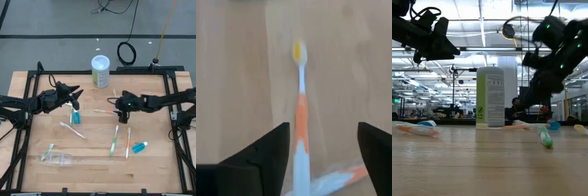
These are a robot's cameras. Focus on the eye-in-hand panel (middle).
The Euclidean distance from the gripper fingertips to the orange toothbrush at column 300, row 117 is 2.5 inches.
